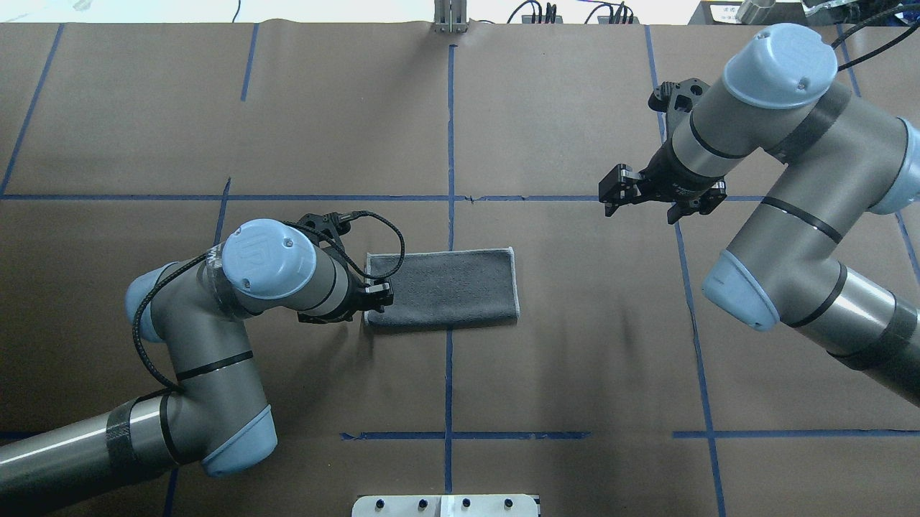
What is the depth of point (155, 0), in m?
1.194
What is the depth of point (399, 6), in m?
1.200
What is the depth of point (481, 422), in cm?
76.0
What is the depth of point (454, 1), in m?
0.962
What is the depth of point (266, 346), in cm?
79.8
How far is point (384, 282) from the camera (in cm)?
69.5
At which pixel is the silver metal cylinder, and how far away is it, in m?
(751, 12), 1.079 m
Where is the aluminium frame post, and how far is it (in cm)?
(450, 16), 99.0 cm
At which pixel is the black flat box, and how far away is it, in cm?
(706, 13), 111.1 cm
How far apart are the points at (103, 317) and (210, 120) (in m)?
0.395
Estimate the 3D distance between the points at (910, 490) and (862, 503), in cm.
7.5
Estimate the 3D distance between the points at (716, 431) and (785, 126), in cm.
50.4
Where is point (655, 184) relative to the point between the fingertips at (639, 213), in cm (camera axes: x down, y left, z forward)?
-2.5, 2.2, -11.8
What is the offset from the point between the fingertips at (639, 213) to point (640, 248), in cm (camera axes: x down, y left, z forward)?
4.8, -5.2, 14.3
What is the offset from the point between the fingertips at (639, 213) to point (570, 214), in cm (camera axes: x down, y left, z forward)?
-1.4, 6.3, 16.8
